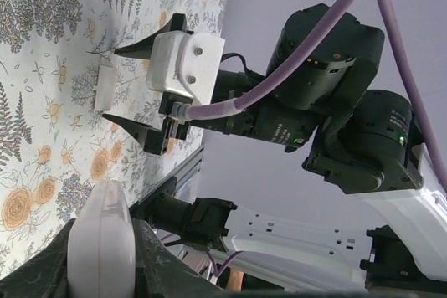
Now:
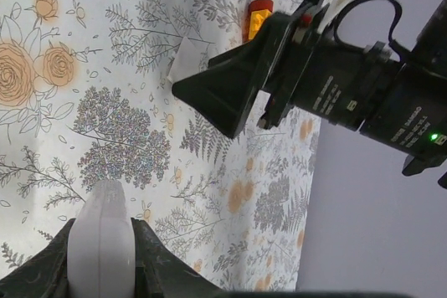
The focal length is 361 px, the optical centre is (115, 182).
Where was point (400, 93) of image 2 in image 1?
moved
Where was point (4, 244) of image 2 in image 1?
out of view
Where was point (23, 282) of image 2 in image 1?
on the gripper
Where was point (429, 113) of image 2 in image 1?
moved
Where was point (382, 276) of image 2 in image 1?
hidden
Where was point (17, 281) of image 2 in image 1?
on the gripper
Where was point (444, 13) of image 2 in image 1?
moved
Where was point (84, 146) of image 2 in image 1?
out of view
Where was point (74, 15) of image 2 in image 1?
out of view
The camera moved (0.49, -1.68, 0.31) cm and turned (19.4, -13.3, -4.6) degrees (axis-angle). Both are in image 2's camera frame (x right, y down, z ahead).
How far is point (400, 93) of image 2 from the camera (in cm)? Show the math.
Same point in image 1: it moved, so can't triangulate
Depth: about 24.9 cm
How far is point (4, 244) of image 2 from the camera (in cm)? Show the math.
Same point in image 1: out of view, so can't triangulate
Depth: about 24.0 cm
